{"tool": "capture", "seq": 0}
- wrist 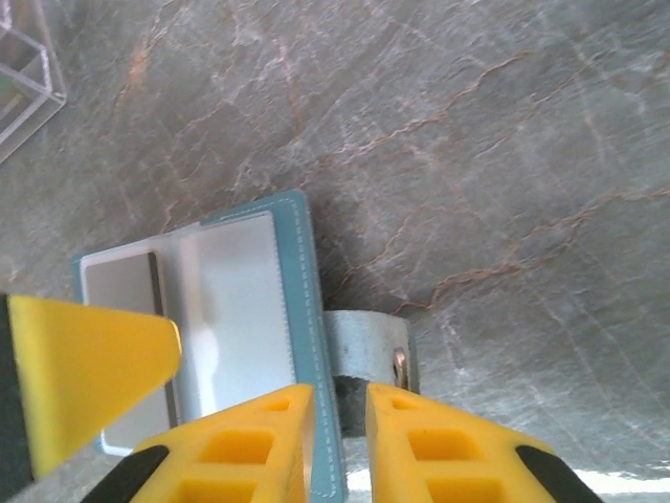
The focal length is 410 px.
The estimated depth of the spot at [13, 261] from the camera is ten inches.
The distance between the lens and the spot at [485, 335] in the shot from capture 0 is five inches.
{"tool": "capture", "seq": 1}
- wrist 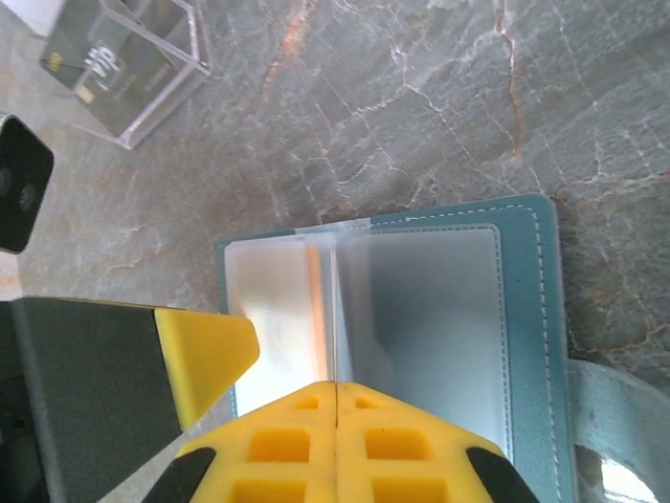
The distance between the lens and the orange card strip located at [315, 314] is six inches.
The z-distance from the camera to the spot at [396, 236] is five inches.
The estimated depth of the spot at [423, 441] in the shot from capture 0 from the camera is three inches.
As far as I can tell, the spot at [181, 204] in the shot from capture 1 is nine inches from the camera.
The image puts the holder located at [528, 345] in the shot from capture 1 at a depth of four inches.
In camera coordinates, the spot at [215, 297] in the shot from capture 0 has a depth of six inches.
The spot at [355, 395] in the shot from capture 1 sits three inches from the camera.
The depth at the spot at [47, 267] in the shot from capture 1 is seventeen inches.
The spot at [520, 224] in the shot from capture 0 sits five inches from the camera.
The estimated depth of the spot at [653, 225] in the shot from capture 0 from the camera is four inches.
